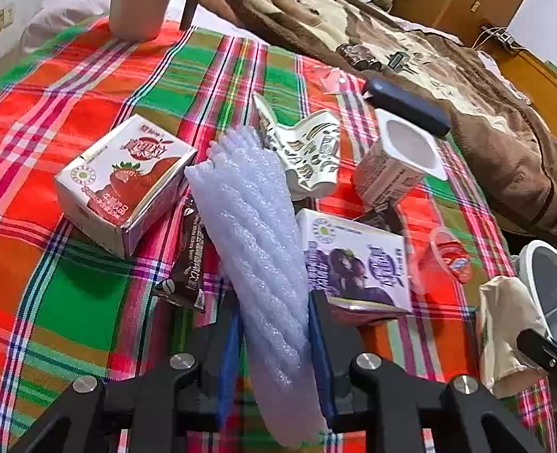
camera-to-dark wrapper at (189, 268) distance (cm) ... 15.2
the strawberry milk carton at (124, 183) z distance from camera (cm) ... 15.1
closest between the yogurt cup at (402, 162) and the plaid cloth at (17, 216) ... plaid cloth
viewer distance to the crumpled wrapper at (306, 153) (cm) ... 22.9
3D dist the dark wrapper at (189, 268) to the dark case at (407, 105) (cm) ... 38.4
camera-to-dark case at (407, 105) distance (cm) ... 40.3
